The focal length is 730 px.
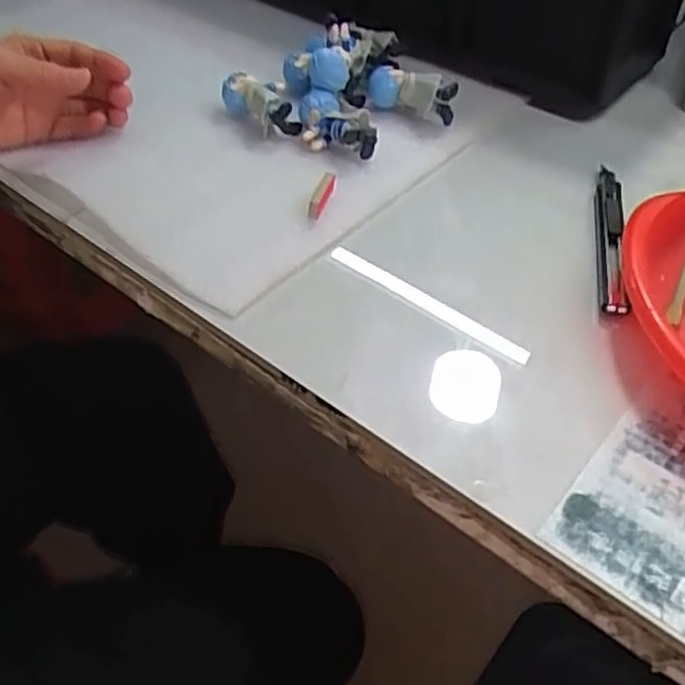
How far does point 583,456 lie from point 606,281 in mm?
122

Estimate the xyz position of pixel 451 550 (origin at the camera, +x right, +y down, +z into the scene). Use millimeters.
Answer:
(134, 255, 893)

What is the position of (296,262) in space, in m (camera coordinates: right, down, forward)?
(-0.026, -0.045, 0.414)

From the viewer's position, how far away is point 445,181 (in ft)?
1.54

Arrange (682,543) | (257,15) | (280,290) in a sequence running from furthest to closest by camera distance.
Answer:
(257,15) > (280,290) > (682,543)

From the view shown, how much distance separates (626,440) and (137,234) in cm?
28.3

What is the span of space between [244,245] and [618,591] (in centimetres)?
26.3

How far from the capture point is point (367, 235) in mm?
430

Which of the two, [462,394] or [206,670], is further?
[206,670]

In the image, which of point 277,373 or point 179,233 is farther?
point 179,233

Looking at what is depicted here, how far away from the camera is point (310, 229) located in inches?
16.95

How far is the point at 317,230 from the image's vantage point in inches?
17.00

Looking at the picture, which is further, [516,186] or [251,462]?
[251,462]

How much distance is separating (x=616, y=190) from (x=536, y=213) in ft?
0.19

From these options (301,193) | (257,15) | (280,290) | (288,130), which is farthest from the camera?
(257,15)

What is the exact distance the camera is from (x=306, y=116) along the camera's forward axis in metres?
0.49

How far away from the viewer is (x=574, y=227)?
441 mm

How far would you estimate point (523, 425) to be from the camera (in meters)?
0.34

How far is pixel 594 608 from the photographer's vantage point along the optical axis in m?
0.29

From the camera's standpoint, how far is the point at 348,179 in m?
0.47

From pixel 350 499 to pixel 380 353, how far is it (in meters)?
0.59

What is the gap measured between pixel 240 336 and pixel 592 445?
0.18 metres

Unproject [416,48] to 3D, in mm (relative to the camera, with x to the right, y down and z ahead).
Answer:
(55, -220, 547)
